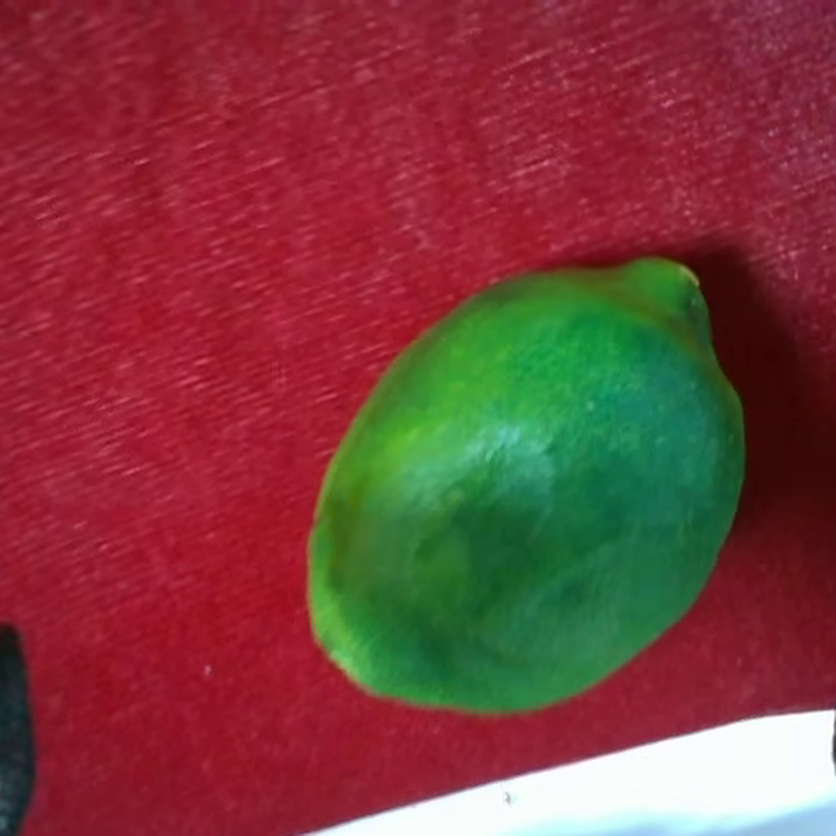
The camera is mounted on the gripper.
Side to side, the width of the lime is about 0.069 m.
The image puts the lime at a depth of 0.151 m.
